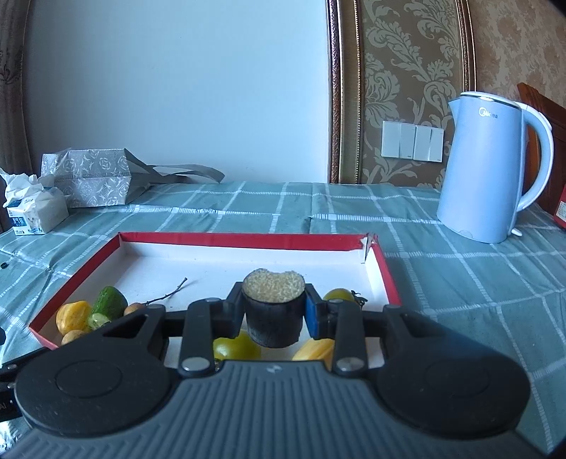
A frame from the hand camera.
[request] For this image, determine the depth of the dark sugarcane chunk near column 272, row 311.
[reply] ~11.4 centimetres
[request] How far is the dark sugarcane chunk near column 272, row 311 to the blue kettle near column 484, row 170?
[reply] ~39.3 centimetres
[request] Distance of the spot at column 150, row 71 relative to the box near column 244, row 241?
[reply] ~67.5 centimetres
